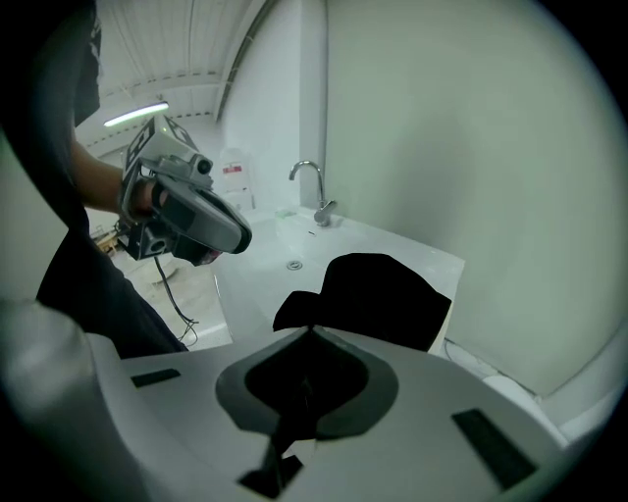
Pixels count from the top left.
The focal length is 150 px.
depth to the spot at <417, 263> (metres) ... 0.37
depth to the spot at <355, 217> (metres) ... 0.70
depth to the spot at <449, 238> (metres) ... 0.40
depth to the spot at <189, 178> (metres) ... 0.12
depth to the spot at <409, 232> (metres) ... 0.51
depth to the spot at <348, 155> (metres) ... 0.62
